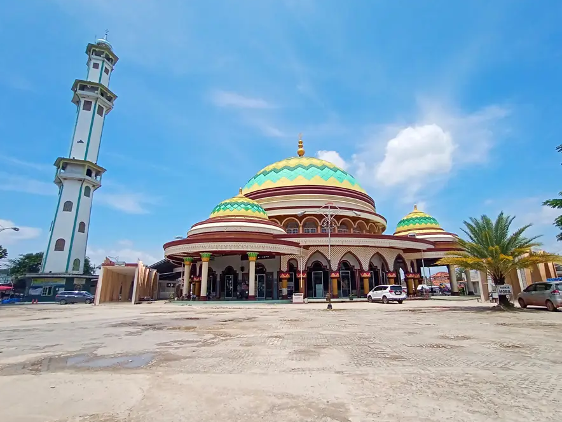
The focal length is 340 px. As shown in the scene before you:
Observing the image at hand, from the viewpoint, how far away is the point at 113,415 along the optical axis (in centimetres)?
379

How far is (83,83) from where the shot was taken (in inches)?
1943

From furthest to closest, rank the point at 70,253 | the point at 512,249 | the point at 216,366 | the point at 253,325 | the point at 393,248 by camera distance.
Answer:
the point at 70,253
the point at 393,248
the point at 512,249
the point at 253,325
the point at 216,366

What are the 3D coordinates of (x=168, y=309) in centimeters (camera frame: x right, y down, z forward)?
(-692, 611, 2148)

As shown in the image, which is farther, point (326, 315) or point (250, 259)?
point (250, 259)

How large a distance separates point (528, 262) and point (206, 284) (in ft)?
72.1

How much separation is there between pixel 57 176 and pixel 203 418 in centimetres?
5095

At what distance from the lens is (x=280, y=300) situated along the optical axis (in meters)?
27.7

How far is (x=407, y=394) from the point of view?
4.30 metres

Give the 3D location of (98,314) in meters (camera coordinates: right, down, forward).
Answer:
(-9.59, 5.47, 18.37)

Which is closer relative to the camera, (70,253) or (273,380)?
(273,380)

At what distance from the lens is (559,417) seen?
3.50 meters

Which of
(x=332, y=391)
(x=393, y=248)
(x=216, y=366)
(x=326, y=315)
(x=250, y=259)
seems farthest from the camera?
(x=393, y=248)

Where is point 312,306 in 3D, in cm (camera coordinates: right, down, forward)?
(209, 628, 2254)

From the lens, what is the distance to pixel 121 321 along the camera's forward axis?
14.1 m

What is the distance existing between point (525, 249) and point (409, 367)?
54.6 ft

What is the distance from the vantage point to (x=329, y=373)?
5.36 m

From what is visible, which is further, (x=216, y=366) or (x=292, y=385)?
(x=216, y=366)

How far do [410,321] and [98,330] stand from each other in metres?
10.8

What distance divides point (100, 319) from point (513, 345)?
50.0ft

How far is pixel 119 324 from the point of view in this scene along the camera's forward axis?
12836mm

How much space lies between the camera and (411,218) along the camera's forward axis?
42.5m

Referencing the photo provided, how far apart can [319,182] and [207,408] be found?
3716 cm
